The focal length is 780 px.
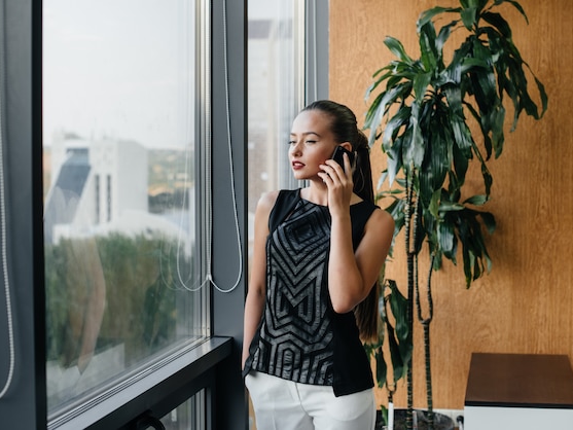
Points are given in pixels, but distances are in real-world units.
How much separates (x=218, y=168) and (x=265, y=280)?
2.98ft

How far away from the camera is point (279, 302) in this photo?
178cm

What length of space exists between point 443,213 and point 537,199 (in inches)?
23.2

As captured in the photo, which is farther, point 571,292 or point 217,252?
point 571,292

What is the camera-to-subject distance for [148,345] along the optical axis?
7.56 feet

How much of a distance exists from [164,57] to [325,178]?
2.87ft

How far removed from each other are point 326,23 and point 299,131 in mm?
2447

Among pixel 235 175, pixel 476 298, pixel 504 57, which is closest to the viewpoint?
pixel 235 175

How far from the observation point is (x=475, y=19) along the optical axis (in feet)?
10.9

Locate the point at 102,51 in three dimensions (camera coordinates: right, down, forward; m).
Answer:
(-0.47, -0.42, 1.98)

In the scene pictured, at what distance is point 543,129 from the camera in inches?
149

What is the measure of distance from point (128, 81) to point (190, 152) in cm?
50

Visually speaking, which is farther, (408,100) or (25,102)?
(408,100)

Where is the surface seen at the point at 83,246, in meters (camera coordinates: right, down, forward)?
(-0.49, 0.08, 1.88)

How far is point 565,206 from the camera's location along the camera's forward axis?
377 cm

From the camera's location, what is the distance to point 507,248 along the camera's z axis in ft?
12.6

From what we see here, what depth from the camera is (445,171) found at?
3204 millimetres

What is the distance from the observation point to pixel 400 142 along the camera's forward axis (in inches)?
129

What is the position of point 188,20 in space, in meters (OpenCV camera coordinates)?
(-0.33, -0.65, 2.59)

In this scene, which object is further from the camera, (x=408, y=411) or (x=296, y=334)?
(x=408, y=411)

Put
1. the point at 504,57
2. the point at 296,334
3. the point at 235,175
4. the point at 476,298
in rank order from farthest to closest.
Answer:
the point at 476,298
the point at 504,57
the point at 235,175
the point at 296,334

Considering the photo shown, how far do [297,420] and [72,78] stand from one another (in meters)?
0.95

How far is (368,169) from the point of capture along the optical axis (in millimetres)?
1933
